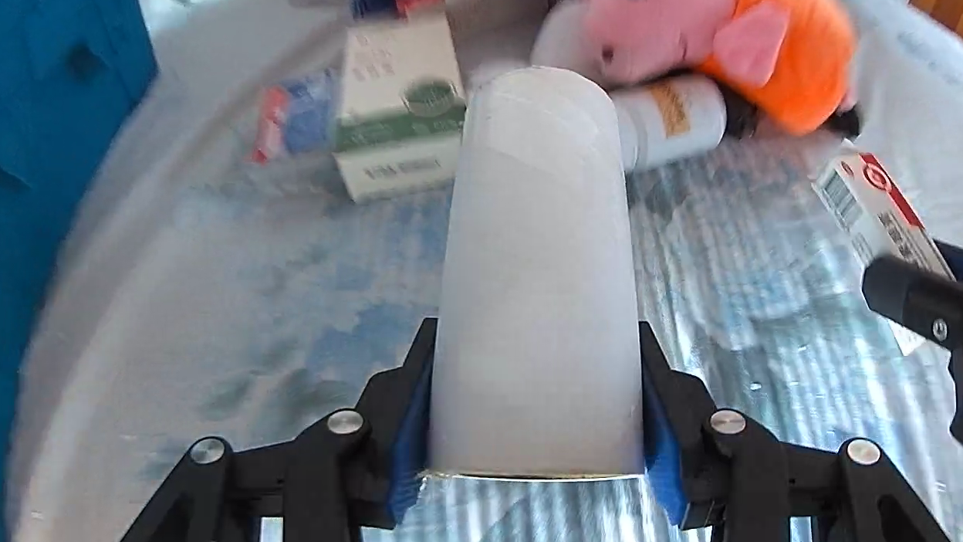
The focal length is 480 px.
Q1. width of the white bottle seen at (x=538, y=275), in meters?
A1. Somewhere near 0.05 meters.

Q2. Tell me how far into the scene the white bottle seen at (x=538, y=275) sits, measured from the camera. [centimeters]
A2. Around 10 centimeters.

